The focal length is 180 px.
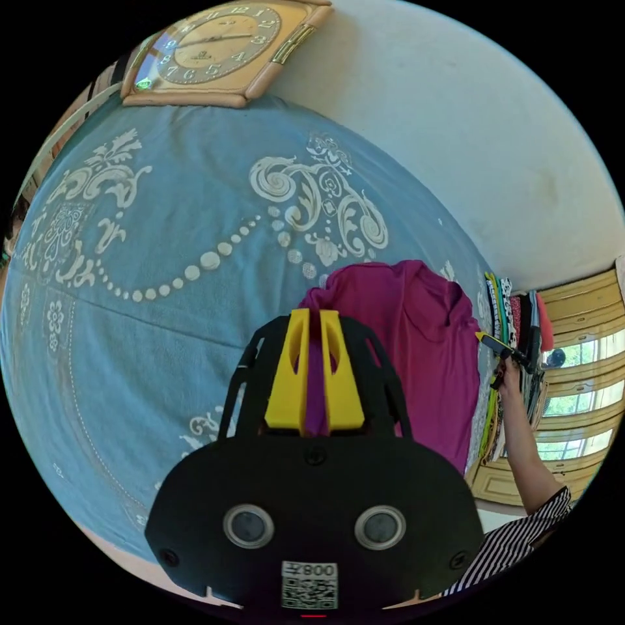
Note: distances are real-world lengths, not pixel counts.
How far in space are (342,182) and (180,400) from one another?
417 millimetres

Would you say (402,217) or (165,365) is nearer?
(165,365)

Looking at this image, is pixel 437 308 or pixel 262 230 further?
pixel 437 308

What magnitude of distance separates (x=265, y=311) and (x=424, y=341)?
31.4 cm

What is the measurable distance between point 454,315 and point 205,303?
0.513m

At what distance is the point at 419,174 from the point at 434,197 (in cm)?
10.1

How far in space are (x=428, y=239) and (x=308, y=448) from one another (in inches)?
20.53

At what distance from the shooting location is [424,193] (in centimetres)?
45.4

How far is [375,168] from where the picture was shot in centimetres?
35.2

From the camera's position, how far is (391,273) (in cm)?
28.9

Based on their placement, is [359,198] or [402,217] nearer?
[359,198]

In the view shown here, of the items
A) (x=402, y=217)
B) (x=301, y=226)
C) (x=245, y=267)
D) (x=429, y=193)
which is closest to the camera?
(x=245, y=267)

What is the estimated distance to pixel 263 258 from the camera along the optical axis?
207mm

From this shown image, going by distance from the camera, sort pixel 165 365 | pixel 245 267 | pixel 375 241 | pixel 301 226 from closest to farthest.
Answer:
pixel 165 365, pixel 245 267, pixel 301 226, pixel 375 241

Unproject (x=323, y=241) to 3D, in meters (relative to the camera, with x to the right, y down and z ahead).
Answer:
(0.013, -0.110, 0.250)

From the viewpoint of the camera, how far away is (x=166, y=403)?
13.7 cm

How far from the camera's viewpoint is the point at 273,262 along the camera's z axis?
0.212 m

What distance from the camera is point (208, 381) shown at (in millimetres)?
162

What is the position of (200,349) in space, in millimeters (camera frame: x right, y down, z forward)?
(-116, 31, 163)

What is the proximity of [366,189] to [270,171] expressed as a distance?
203 mm

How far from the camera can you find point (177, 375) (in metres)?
0.148

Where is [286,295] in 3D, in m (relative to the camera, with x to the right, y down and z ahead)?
(-0.034, -0.028, 0.214)

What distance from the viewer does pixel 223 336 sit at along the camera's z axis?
0.176 metres
